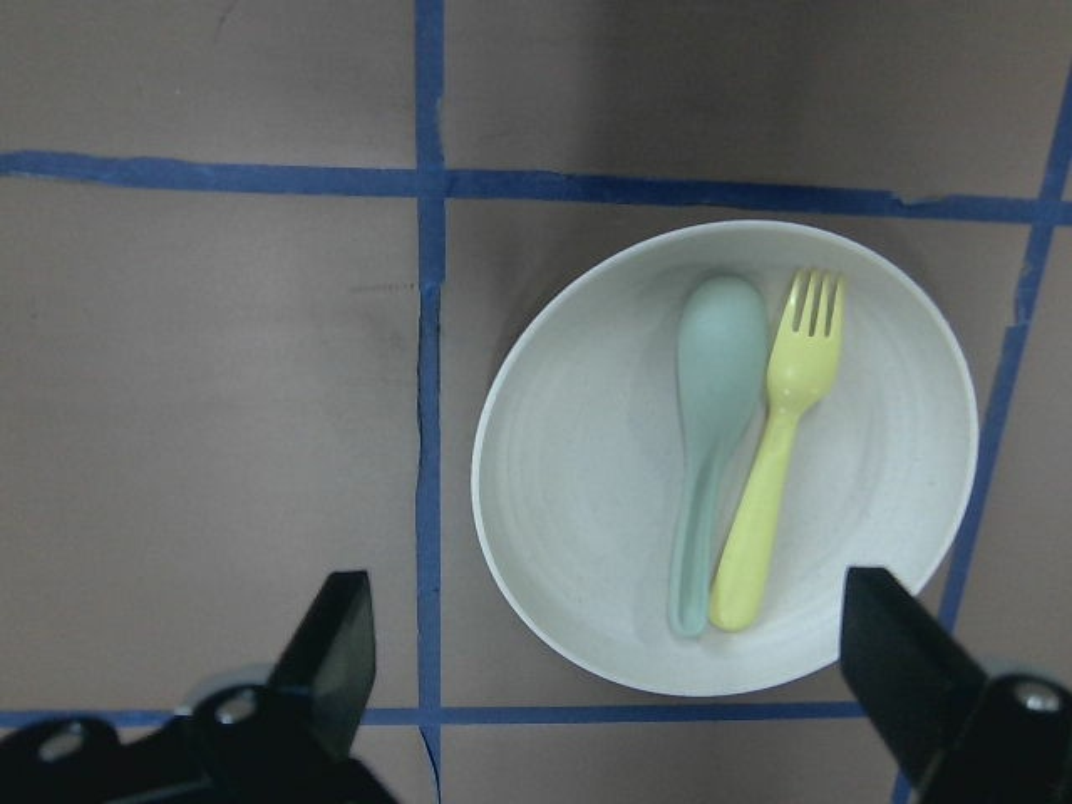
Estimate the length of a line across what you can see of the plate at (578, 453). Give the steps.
True size ≈ 19.5 cm
Edges: (523, 620), (920, 291)
Size in pixels = √((920 − 523)² + (620 − 291)²) = 516 px
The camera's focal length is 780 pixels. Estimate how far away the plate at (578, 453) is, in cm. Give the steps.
Distance = focal length × true size ÷ size in pixels = 780 × 19.5 ÷ 516 = 29.5 cm
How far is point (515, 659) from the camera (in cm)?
35.5
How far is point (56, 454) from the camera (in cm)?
30.6
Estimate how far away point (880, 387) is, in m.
0.33
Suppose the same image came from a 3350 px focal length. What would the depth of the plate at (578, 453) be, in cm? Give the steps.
Distance = focal length × true size ÷ size in pixels = 3350 × 19.5 ÷ 516 = 126.6 cm
